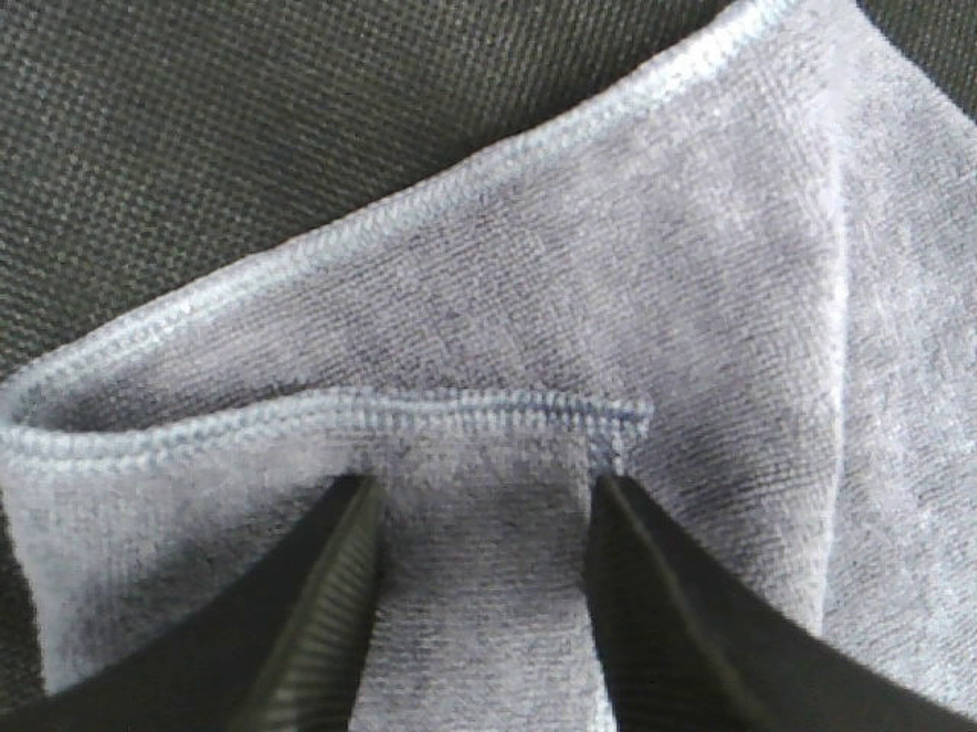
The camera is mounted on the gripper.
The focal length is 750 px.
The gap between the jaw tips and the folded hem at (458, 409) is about 2.0 cm.
